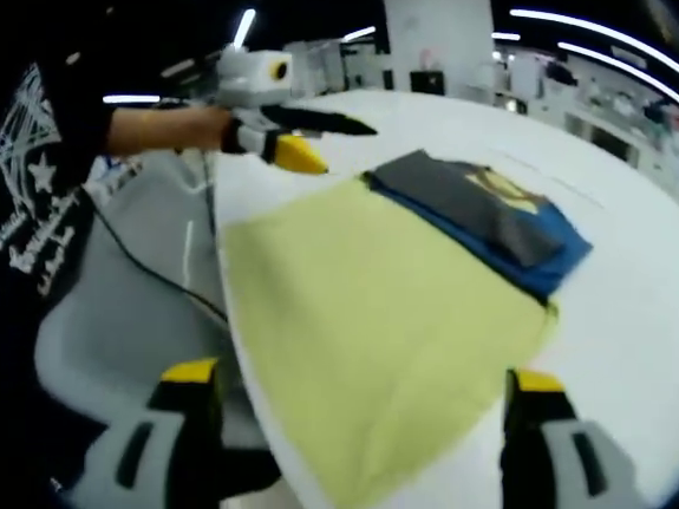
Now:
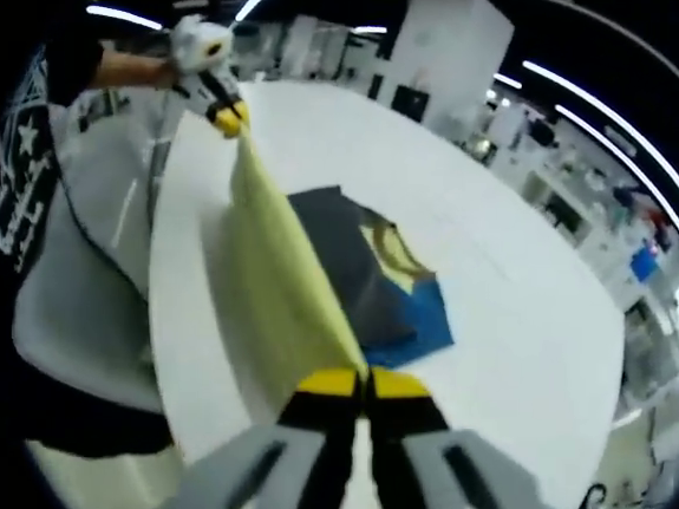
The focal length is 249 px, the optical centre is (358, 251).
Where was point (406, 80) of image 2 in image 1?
[415, 65]
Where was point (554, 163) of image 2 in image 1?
[581, 101]
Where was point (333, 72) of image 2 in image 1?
[342, 85]
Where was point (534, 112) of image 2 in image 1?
[543, 57]
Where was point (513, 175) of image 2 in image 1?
[553, 119]
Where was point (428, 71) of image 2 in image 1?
[430, 51]
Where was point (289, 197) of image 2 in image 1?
[374, 172]
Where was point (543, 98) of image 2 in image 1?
[544, 41]
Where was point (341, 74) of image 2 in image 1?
[351, 84]
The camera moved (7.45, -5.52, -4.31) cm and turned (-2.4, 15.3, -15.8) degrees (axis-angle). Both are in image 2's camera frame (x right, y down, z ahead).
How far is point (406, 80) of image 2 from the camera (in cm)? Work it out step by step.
In image 1: (415, 65)
Lens distortion: too large to triangulate
Depth ≈ 240.9 cm
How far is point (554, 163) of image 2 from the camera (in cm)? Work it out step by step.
In image 1: (581, 101)
Lens distortion: too large to triangulate
Depth ≈ 327.4 cm
